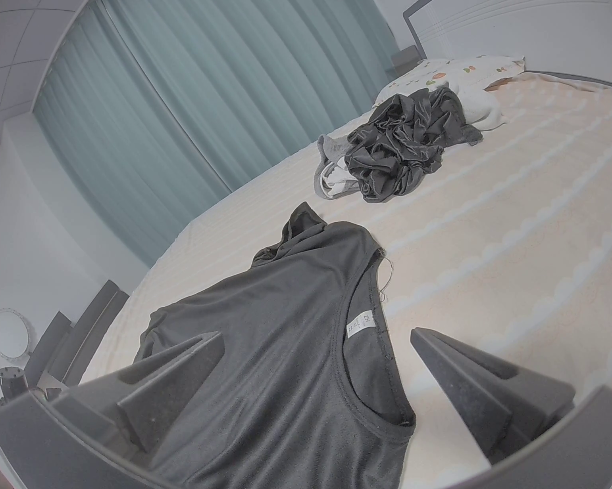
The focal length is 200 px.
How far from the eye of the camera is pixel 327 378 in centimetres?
17.3

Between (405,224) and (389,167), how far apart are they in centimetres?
9.7

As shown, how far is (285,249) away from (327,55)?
59.39 inches

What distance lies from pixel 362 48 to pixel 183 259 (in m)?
1.728

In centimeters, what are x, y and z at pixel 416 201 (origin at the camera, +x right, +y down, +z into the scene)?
(16.8, -6.3, 28.4)

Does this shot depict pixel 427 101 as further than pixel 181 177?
No

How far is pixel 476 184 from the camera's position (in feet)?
0.766

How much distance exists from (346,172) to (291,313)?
0.282 m

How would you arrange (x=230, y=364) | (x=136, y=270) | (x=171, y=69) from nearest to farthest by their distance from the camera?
(x=230, y=364) < (x=171, y=69) < (x=136, y=270)

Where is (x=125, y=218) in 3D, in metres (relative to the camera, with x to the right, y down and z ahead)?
(-2.006, -0.263, 1.823)

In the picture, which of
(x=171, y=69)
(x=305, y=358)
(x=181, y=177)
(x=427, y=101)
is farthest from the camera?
(x=181, y=177)

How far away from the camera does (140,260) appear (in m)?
2.157

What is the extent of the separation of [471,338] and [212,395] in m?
0.291

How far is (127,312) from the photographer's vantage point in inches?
28.84

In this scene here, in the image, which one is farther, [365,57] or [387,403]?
[365,57]

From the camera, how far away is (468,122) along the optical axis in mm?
309

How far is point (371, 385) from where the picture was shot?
5.89 inches

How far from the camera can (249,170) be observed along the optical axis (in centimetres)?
157.3

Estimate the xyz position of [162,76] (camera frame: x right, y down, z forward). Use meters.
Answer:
(-1.116, -1.263, 1.077)

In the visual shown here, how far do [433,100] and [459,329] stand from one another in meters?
0.405

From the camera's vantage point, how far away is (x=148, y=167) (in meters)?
1.510

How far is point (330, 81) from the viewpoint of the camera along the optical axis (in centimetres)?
118.2

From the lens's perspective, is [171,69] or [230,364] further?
[171,69]
